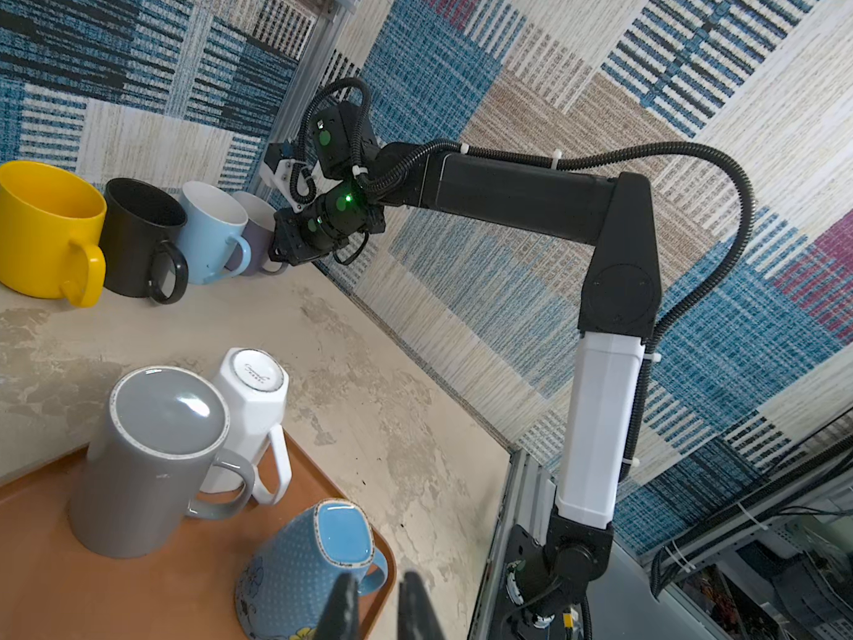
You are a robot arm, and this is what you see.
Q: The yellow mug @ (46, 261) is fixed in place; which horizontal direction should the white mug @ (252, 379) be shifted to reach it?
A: left
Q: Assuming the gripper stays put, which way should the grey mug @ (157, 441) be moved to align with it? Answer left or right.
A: right
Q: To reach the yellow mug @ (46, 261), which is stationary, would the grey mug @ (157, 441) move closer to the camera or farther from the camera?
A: farther
